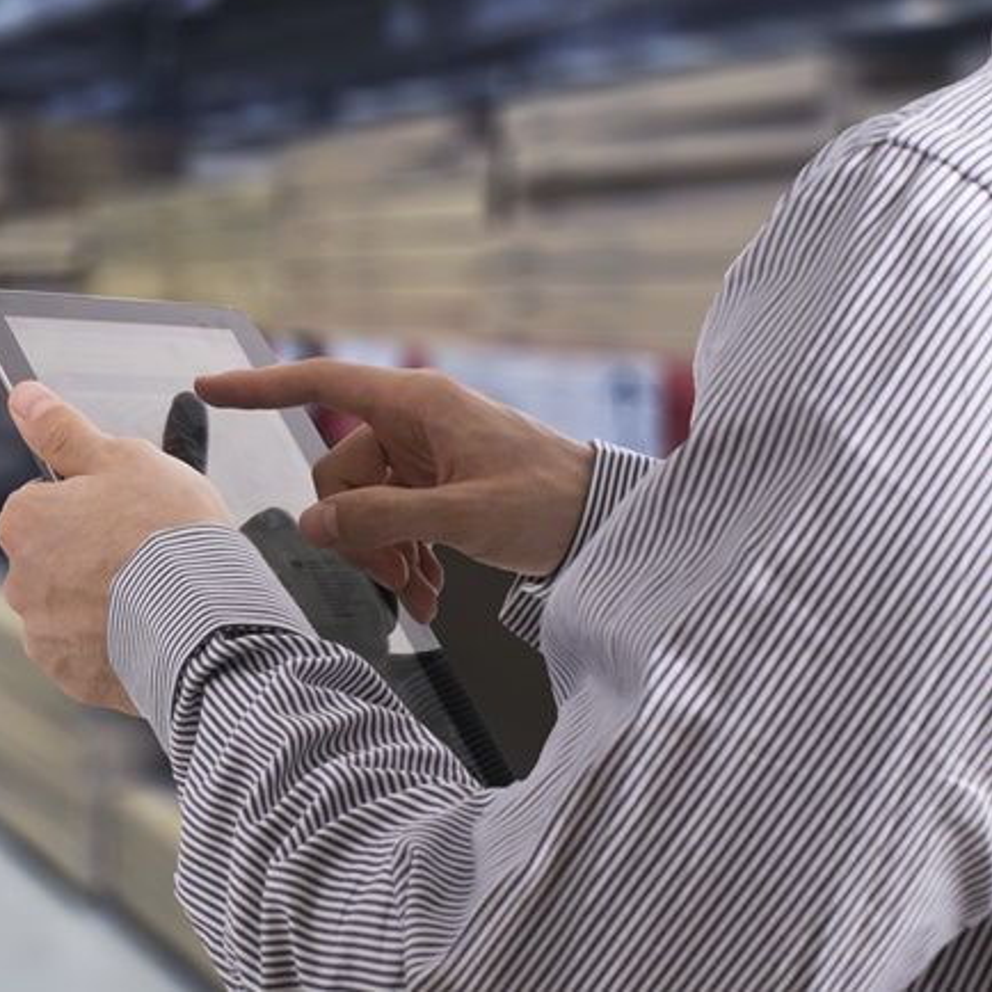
farther from camera (the tablet computer vs point (936, 387)):
The tablet computer.
farther from camera (point (858, 323) vs the shirt cuff at (188, 611)):
The shirt cuff at (188, 611).
distance from point (963, 504) to the shirt cuff at (188, 611):
26.4 centimeters.
